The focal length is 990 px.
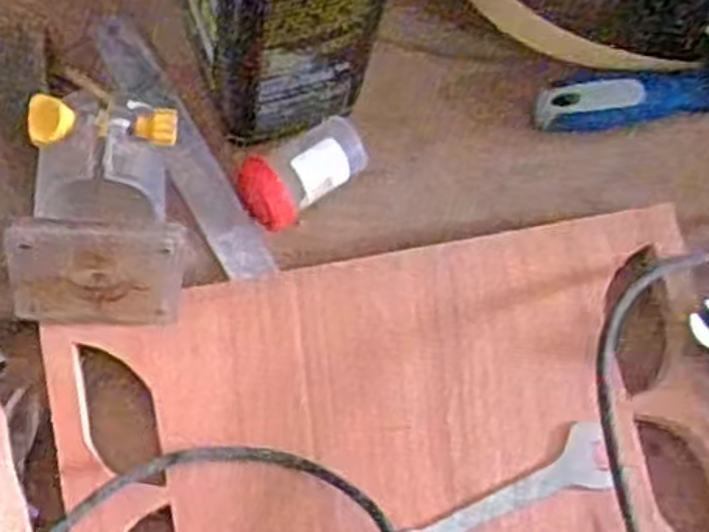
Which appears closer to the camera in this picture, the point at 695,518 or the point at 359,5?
the point at 359,5

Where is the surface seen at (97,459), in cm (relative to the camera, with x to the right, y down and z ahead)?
(-14.2, 10.7, 52.8)

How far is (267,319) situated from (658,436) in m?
0.233

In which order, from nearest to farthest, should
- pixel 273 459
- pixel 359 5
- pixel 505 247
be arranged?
pixel 359 5 < pixel 273 459 < pixel 505 247

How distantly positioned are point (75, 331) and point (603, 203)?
321 millimetres

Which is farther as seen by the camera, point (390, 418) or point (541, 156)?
point (541, 156)

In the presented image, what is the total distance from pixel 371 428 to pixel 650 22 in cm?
28.7

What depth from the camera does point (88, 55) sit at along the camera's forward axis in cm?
60.1

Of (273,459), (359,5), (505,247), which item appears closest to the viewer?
(359,5)

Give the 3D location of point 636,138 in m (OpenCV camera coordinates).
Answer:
(0.170, -0.077, 0.630)

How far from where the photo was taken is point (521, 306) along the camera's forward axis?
22.82 inches

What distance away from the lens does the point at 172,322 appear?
0.547m

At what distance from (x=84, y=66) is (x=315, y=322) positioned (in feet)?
0.699

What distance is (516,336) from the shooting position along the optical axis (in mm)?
577

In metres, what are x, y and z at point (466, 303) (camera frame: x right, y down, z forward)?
(0.063, 0.022, 0.577)

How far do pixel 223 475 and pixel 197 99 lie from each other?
0.235m

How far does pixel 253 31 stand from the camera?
47.2 centimetres

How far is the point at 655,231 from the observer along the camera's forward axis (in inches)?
23.79

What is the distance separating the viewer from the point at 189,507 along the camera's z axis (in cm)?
52.7

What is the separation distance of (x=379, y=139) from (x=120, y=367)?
0.210 m

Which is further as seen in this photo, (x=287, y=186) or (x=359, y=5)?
(x=287, y=186)

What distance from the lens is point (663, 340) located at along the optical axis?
58.4 cm

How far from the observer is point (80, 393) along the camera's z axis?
21.37 inches
